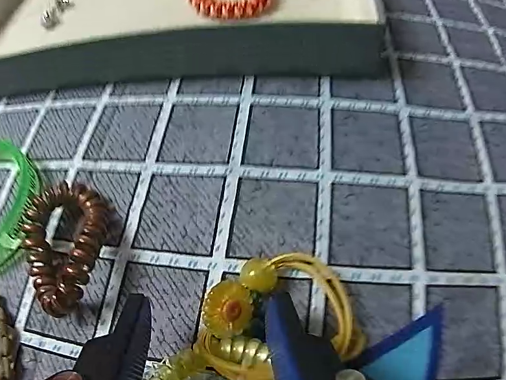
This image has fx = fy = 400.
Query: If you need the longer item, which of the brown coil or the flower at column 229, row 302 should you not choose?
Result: the flower
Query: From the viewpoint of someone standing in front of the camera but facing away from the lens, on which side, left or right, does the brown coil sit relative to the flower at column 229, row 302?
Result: left
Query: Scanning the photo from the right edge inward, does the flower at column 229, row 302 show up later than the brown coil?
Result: no
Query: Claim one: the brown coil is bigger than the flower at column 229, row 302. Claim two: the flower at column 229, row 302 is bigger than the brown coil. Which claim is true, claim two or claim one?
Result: claim one
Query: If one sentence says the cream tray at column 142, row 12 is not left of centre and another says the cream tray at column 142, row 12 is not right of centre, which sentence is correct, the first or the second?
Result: the second
